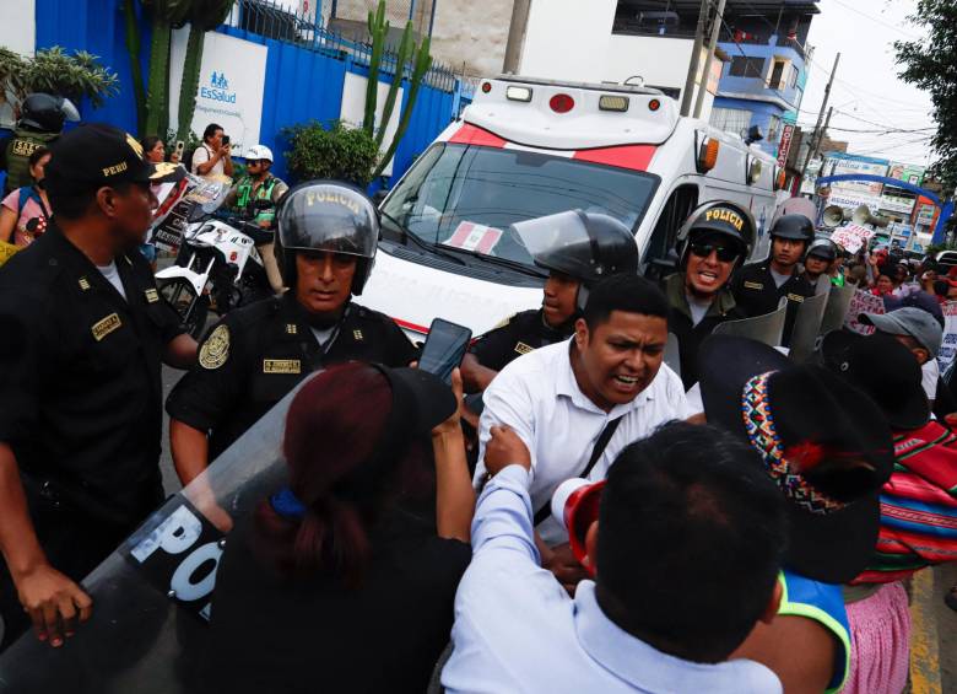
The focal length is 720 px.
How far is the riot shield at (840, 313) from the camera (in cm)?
550.0
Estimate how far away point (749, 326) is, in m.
3.627
